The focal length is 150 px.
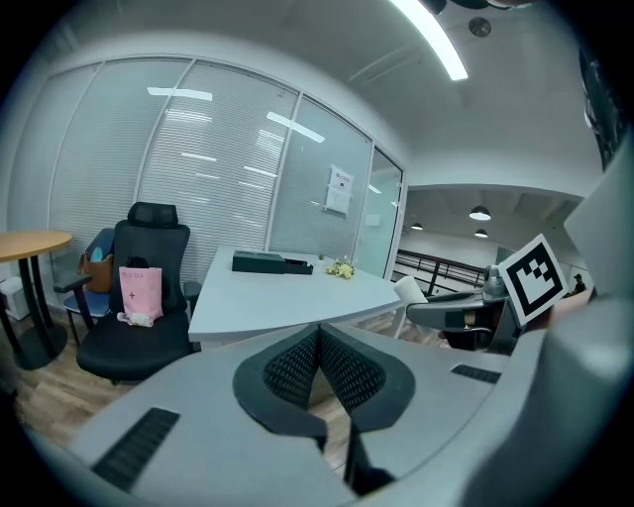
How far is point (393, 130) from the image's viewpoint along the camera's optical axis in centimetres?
203.1

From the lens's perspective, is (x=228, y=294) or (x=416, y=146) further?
(x=416, y=146)

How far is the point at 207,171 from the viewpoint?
924 millimetres

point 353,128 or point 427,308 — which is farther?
point 353,128

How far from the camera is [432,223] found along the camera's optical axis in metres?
2.973

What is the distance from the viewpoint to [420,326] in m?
0.159

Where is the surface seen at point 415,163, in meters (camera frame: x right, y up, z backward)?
(1.958, 1.792, -2.432)

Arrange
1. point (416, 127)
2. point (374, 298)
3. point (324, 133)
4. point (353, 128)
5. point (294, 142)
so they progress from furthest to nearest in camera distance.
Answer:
1. point (416, 127)
2. point (353, 128)
3. point (324, 133)
4. point (294, 142)
5. point (374, 298)

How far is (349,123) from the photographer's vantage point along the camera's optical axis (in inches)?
60.16

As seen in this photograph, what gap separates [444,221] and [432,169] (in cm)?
124.2

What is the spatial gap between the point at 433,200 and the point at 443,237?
2.942 ft

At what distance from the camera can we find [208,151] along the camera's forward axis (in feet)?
2.901

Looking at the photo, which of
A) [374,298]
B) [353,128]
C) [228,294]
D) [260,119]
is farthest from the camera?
[353,128]

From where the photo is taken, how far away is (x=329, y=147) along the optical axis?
4.817 feet

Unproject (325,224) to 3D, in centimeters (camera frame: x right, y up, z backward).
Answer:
(8.0, 31.4, -162.5)

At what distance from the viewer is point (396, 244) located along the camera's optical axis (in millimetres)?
2531

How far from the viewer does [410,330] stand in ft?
5.719

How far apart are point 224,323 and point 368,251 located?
2.139 m

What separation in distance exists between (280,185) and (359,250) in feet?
4.329

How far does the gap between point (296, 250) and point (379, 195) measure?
1609 millimetres

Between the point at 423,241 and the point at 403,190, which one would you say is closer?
the point at 403,190

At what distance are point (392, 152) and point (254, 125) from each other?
2187 millimetres

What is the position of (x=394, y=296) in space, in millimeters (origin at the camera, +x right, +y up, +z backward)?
(381, -219, -681)
